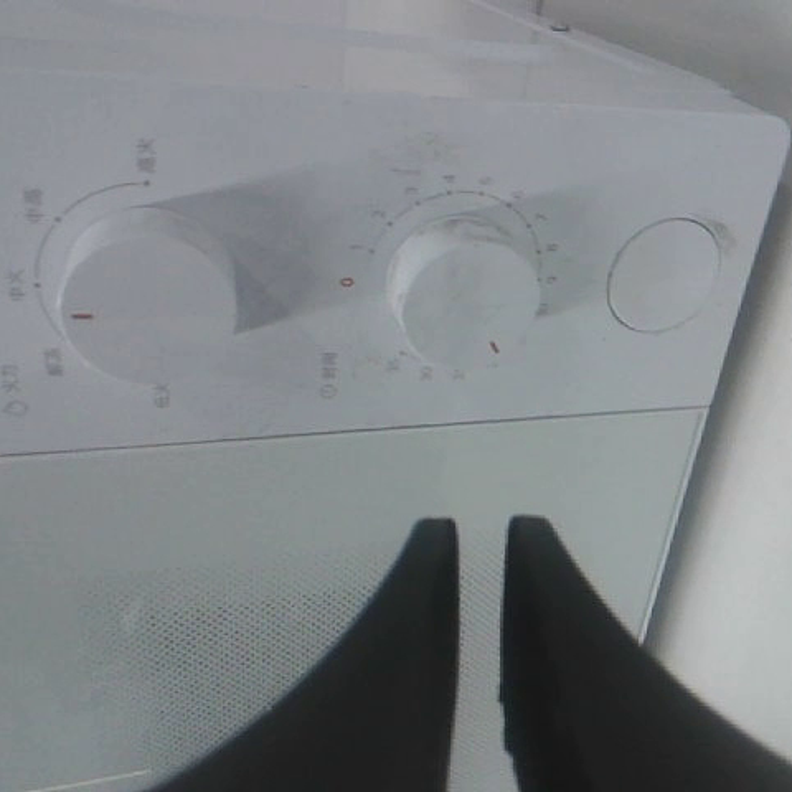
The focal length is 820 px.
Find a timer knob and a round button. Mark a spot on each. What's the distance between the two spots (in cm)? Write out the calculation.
Timer knob: at (456, 297), depth: about 20.1 cm
Round button: at (664, 273), depth: about 23.5 cm
Difference across the image: about 5.9 cm
Depth difference = 23.5 - 20.1 = 3.4 cm
Distance = sqrt(difference across the image^2 + depth difference^2) = sqrt(5.9^2 + 3.4^2) = 6.8 cm
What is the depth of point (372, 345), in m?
0.22
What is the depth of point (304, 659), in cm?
26.9
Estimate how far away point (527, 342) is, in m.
0.23
